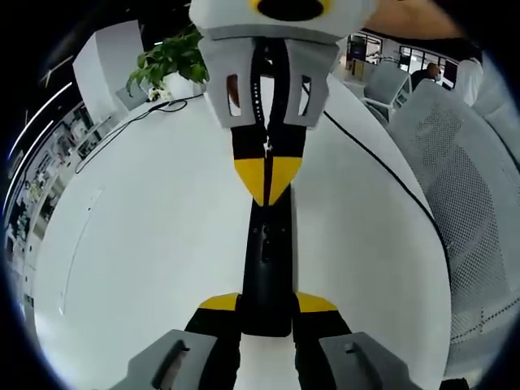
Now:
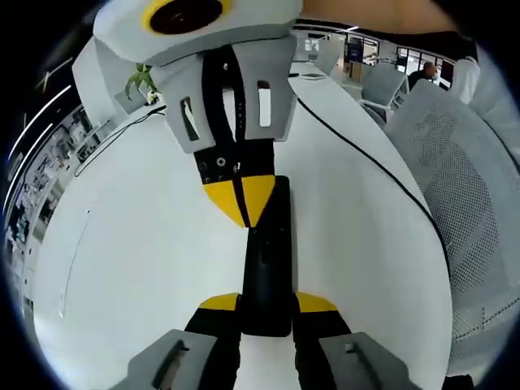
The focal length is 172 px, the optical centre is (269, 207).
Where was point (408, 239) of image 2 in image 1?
[409, 240]
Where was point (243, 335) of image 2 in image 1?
[243, 335]
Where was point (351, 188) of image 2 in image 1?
[353, 187]
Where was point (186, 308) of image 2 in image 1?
[186, 307]
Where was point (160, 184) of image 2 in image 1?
[161, 181]
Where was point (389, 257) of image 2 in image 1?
[390, 259]
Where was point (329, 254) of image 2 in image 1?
[330, 255]
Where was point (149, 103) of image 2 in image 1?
[151, 100]
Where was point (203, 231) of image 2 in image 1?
[204, 230]
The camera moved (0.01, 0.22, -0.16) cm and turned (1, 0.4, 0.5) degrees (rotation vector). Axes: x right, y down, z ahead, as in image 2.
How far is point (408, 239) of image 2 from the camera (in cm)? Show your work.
Same point in image 1: (409, 240)
Lens distortion: too large to triangulate
Depth: about 14.3 cm
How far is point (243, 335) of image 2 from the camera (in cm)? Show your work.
Same point in image 1: (243, 335)
Lens distortion: too large to triangulate
Depth: about 11.2 cm
